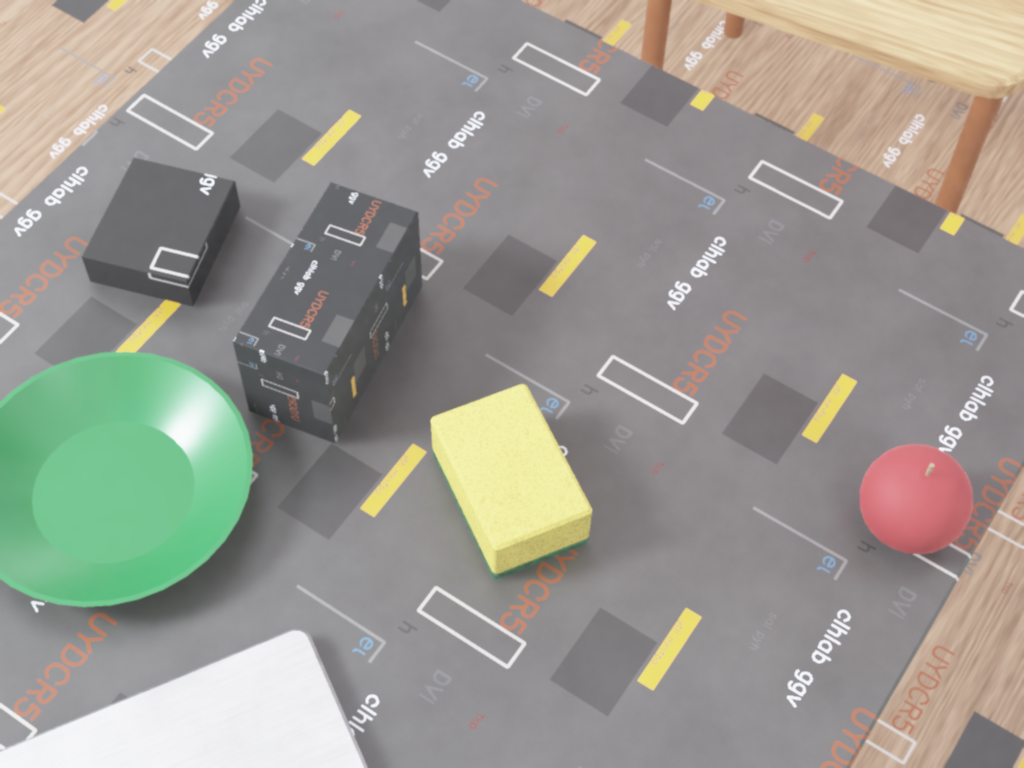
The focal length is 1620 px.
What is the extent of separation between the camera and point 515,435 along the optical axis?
902mm

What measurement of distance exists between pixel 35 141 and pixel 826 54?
44.34 inches

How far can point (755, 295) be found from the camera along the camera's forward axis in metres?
1.003

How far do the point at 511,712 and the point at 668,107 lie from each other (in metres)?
0.436

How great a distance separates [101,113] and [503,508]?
1.568 meters

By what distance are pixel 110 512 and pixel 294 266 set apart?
172mm

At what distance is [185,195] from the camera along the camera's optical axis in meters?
1.004

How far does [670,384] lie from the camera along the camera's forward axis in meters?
0.967

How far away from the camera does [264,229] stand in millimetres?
1025

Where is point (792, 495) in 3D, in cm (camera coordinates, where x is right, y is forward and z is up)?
(16.0, 92.9, -6.4)

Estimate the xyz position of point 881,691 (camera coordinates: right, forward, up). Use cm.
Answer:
(19.7, 86.6, -16.4)

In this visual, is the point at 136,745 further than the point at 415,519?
No

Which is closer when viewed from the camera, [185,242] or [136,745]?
[136,745]

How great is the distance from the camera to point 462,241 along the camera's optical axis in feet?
3.352

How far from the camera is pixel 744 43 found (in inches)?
92.84

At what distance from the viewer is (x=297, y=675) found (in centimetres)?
85.4

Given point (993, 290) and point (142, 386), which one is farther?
point (993, 290)

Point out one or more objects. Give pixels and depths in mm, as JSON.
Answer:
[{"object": "sponge", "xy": [510, 481], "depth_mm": 886}]
